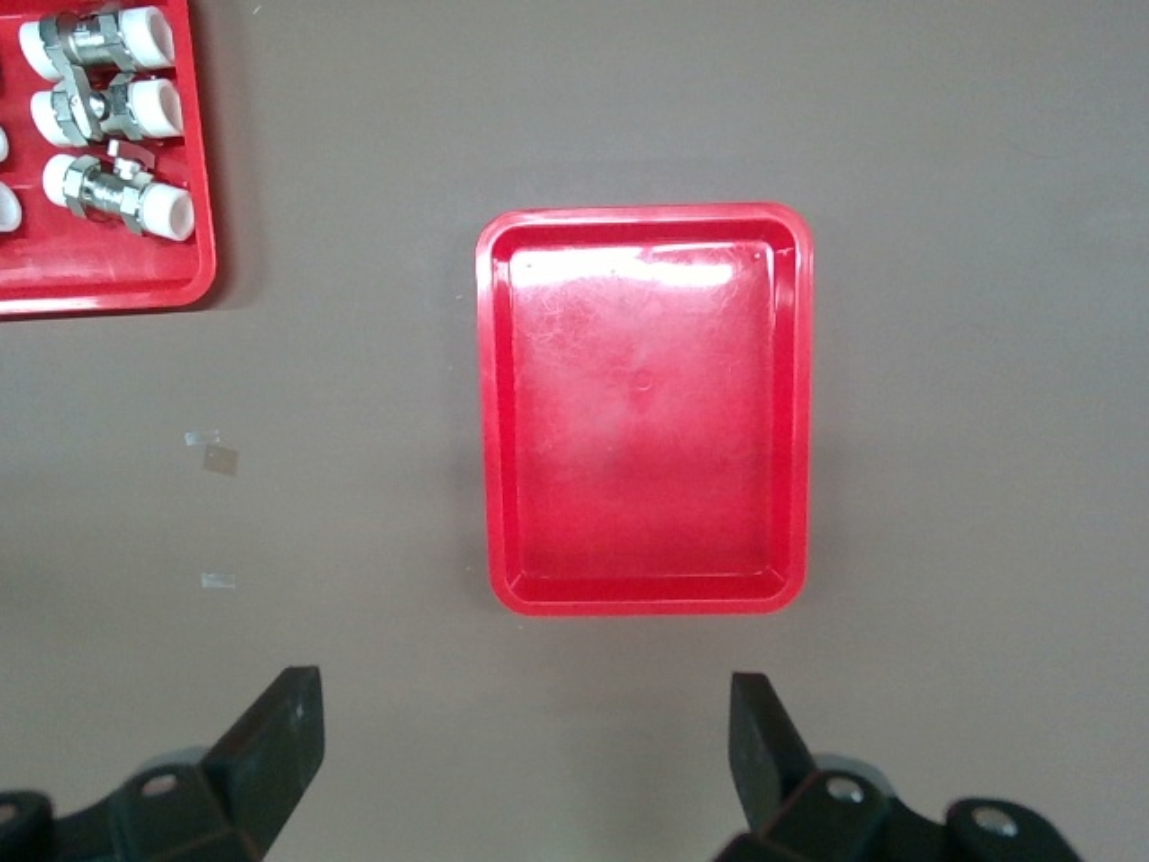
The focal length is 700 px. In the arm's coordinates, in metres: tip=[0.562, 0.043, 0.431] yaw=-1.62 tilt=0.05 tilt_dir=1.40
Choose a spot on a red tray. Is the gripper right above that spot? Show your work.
Red tray: pixel (643, 331)
Where the gripper would land: (587, 447)
Error right in the picture ≈ 0.048 m
Error up in the picture ≈ 0.096 m
Picture right, in the arm's axes = (cos(yaw), sin(yaw)) = (cos(-1.62), sin(-1.62)) = (-0.049, -0.999)
Picture up, in the arm's axes = (-sin(yaw), cos(yaw)) = (0.999, -0.049)
Move = error right × picture right + error up × picture up = 0.048 × (-0.049, -0.999) + 0.096 × (0.999, -0.049) = (0.094, -0.053) m
Goal = tip + move = (0.562, 0.043) + (0.094, -0.053) = (0.656, -0.010) m
Length of the move = √(0.094² + (-0.053)²) = 0.108 m
Lined up (within 0.02 m)? 0.108 ≥ 0.02, so no
